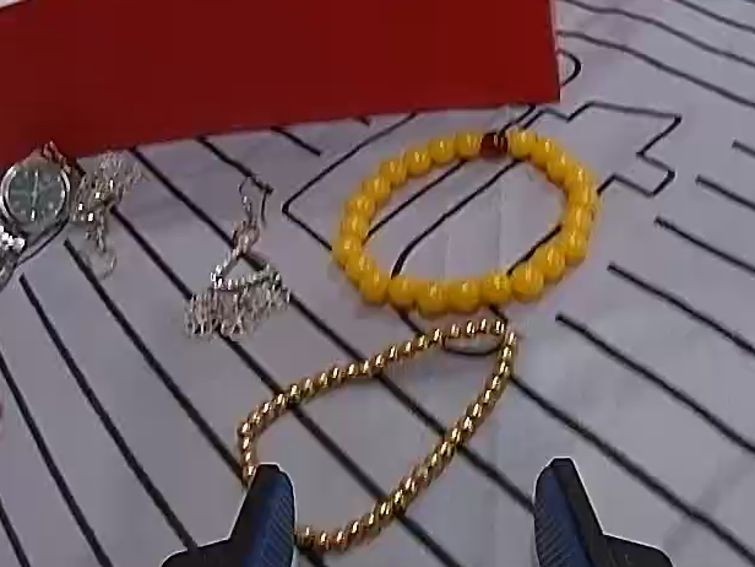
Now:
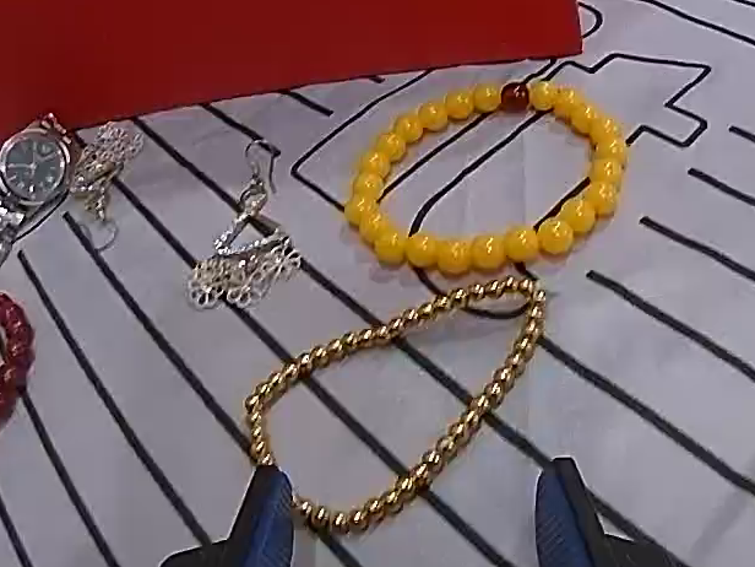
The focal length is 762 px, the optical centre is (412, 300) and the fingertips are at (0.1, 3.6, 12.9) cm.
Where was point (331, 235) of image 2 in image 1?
[319, 272]
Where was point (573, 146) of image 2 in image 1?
[547, 194]
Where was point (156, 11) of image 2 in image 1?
[156, 51]
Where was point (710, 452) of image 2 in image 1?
[663, 485]
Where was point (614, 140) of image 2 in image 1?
[585, 189]
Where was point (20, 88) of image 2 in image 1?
[21, 118]
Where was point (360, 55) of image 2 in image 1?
[350, 97]
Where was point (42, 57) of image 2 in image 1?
[43, 89]
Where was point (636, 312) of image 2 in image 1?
[600, 354]
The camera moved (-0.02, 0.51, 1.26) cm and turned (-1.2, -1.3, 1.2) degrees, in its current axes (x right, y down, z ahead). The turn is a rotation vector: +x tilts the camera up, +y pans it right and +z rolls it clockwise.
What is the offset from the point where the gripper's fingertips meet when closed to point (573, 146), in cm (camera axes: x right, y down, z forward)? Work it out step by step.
In image 1: (547, 194)
Lens distortion: too large to triangulate
Depth by eye ≈ 17.9 cm
Right of the camera = (x - centre x) × depth / focal length = (573 - 412) × 17.9 / 762 = 3.8 cm
Down from the camera = (y - centre y) × depth / focal length = (146 - 300) × 17.9 / 762 = -3.6 cm
From the fingertips = (right, down, depth) - fingertips = (3.8, -3.6, 17.9) - (0.1, 3.6, 12.9) = (3.7, -7.2, 5.0) cm
Between the fingers? no
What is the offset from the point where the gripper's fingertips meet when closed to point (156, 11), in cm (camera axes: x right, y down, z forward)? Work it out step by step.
In image 1: (156, 51)
Lens distortion: too large to triangulate
Depth by eye ≈ 20.1 cm
Right of the camera ≈ -7.4 cm
Down from the camera ≈ -8.4 cm
From the fingertips = (right, down, depth) - fingertips = (-7.4, -8.4, 20.1) - (0.1, 3.6, 12.9) = (-7.5, -12.0, 7.2) cm
Between the fingers? no
